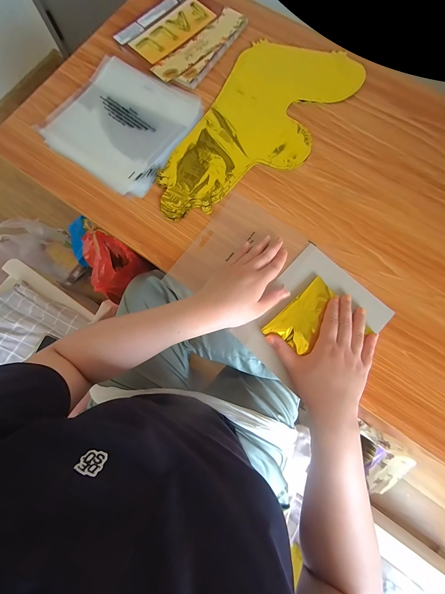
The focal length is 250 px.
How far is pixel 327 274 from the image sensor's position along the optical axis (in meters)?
0.383

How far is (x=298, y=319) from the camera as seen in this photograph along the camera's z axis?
1.187 ft

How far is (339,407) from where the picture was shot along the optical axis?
0.994 feet

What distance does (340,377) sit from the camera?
0.311m

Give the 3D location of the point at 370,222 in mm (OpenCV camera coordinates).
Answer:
(243, -121, 404)

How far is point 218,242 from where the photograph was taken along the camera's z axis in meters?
0.397

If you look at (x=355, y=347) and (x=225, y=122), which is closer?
(x=355, y=347)

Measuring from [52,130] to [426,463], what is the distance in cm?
154.5

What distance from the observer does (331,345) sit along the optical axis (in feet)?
1.086

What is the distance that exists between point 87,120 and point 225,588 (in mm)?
627

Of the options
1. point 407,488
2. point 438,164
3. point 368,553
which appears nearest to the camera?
point 368,553

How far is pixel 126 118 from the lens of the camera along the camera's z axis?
436 millimetres

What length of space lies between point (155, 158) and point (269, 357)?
378mm

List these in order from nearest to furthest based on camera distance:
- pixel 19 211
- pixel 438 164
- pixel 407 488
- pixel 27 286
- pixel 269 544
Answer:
1. pixel 269 544
2. pixel 438 164
3. pixel 27 286
4. pixel 407 488
5. pixel 19 211

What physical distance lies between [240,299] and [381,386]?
0.236 meters

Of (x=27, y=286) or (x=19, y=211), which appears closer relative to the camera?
(x=27, y=286)

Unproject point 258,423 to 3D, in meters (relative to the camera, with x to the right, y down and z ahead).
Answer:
(0.075, 0.262, 0.511)

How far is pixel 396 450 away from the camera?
80.4cm

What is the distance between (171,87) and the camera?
44.5 centimetres

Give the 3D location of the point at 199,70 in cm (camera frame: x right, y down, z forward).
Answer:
(-4.3, -41.4, 45.1)

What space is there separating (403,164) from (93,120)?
53.8cm

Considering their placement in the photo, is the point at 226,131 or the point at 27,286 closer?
the point at 226,131

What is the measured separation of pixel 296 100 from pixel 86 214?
1.398 feet
